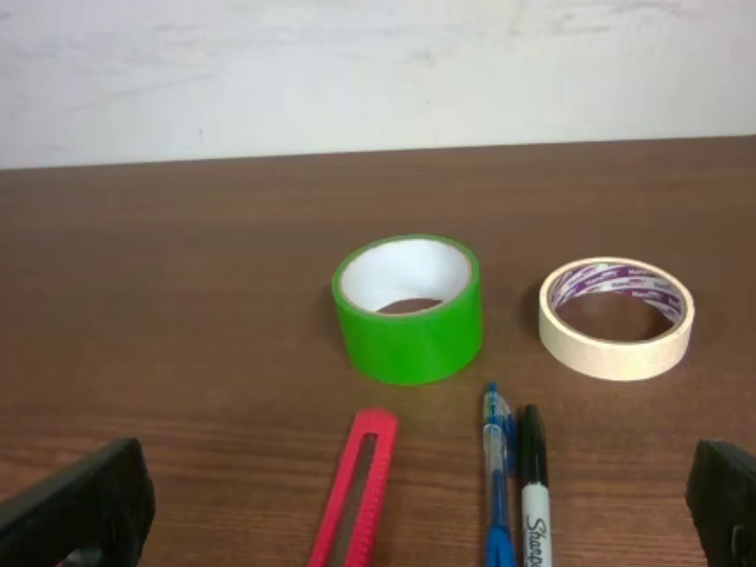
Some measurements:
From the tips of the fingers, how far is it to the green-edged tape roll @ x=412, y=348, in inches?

The green-edged tape roll @ x=412, y=348 is 9.0in away.

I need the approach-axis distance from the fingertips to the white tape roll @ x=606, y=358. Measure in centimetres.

About 19.6cm along the axis.

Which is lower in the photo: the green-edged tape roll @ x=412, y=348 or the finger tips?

The finger tips are lower in the photo.

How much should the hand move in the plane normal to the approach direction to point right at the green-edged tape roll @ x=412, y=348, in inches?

Move 0.3in left and 4.3in down.

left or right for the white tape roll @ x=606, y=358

I'm going with right.

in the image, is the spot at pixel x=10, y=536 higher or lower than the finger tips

The spot at pixel x=10, y=536 is lower in the image.

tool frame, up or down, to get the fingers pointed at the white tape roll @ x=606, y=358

Go down.

